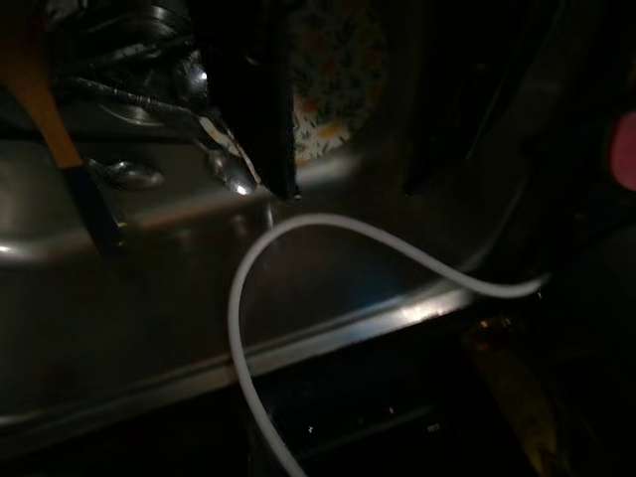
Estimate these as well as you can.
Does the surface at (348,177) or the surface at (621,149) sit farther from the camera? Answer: The surface at (348,177).
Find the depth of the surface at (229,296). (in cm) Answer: 41.0 centimetres.
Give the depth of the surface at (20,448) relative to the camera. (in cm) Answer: 35.5 centimetres.
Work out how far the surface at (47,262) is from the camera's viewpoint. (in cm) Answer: 40.4 centimetres.
